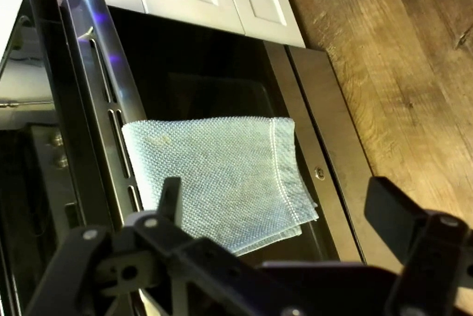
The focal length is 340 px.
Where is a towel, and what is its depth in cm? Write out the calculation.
Pixel: (248, 205)
Opposite edges: (205, 119), (240, 254)
Span in the image = √((240 − 205)² + (254 − 119)²) = 139 px
True span ≈ 21.0 cm
Distance = focal length × true span / span in the image = 340 × 21.0 / 139 = 51.4 cm
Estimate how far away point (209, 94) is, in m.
0.69
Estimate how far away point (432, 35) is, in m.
0.93
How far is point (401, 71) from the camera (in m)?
1.00
